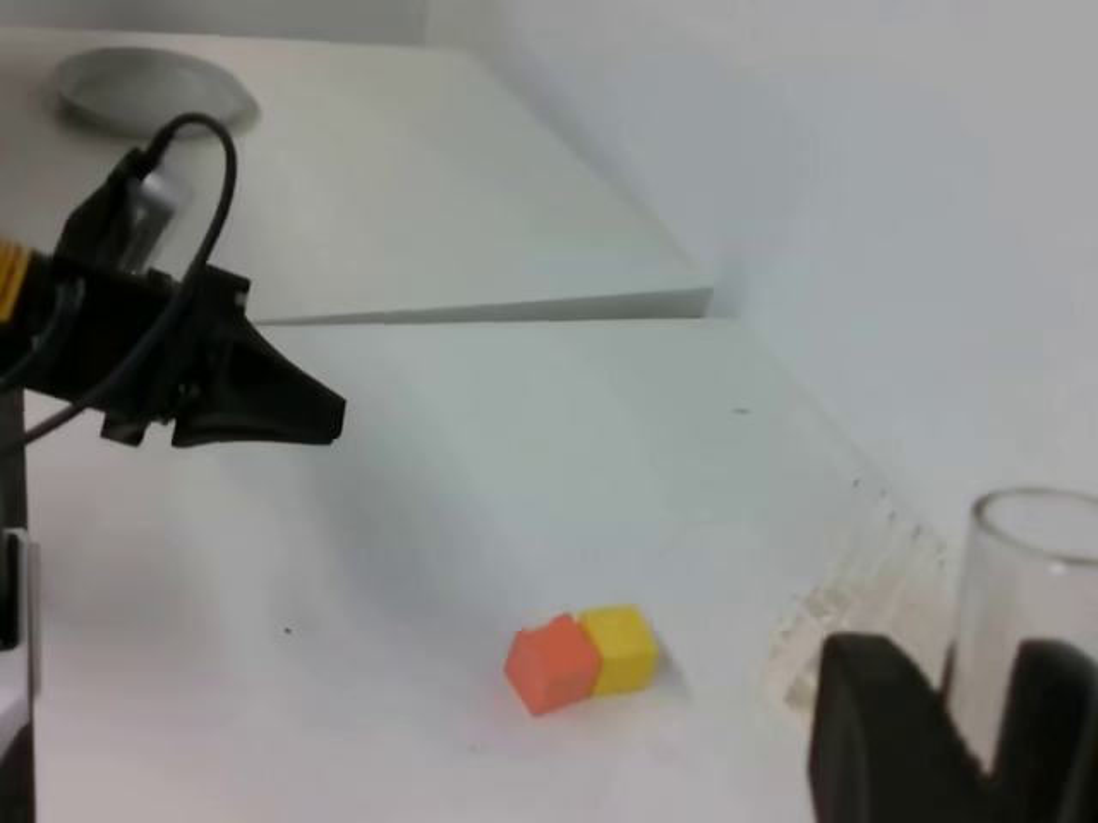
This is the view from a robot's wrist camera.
Would a ruler show the orange block @ (555,660) as wider than 4 cm? Return a boolean.
True
In the actual world, the orange block @ (555,660) is how far from the yellow block @ (620,633)? Give it in cm.
4.8 cm
